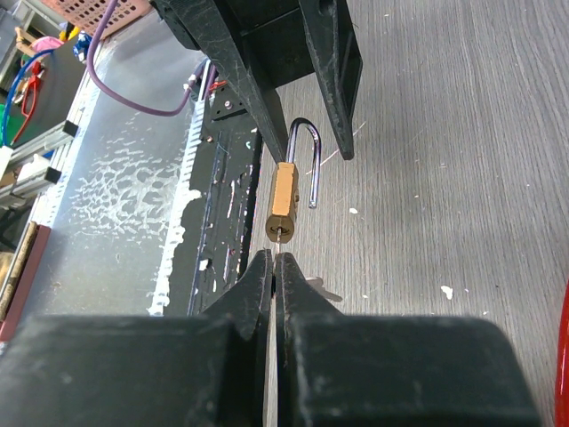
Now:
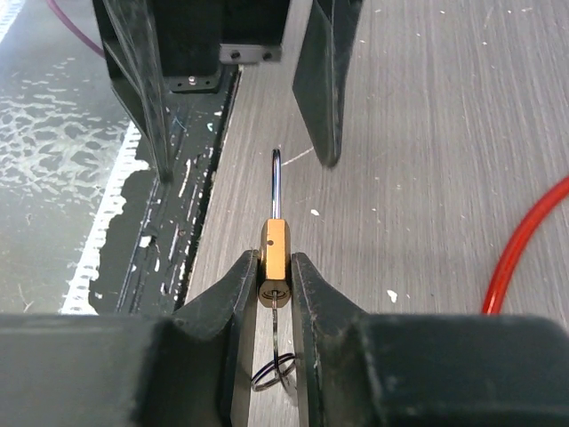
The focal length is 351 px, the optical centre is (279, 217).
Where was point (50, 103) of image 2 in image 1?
[125, 156]
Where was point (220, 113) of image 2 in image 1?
[255, 129]
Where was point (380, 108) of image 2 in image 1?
[412, 82]
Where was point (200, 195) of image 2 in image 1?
[245, 213]
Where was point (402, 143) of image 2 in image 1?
[442, 115]
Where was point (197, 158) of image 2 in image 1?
[240, 178]
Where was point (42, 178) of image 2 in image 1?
[124, 221]
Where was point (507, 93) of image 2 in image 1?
out of view
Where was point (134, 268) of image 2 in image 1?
[196, 291]
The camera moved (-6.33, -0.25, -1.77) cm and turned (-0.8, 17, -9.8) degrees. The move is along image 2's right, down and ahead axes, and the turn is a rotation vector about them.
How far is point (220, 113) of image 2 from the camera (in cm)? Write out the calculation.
Match in image 1: (255, 129)
Lens distortion: small
Corrected for the turn = (255, 129) rotated by (0.8, -17, 9.8) degrees = (163, 106)
Disparity in x = 163 - 220 = -57 px
Pixels from centre = 163 - 279 = -116 px
Depth = (focal length * move right - pixels from centre * move ahead) / disparity = (351 * (-6.33) - (-116) * (-1.77)) / (-57) = (-2221.83 - 205.32) / (-57) = -2427.15 / (-57) = 42.6 cm
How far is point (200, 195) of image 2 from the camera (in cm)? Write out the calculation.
Match in image 1: (245, 213)
Lens distortion: small
Corrected for the turn = (245, 213) rotated by (0.8, -17, 9.8) degrees = (136, 192)
Disparity in x = 136 - 200 = -64 px
Pixels from centre = 136 - 279 = -143 px
Depth = (focal length * move right - pixels from centre * move ahead) / disparity = (351 * (-6.33) - (-143) * (-1.77)) / (-64) = (-2221.83 - 253.11) / (-64) = -2474.94 / (-64) = 38.7 cm
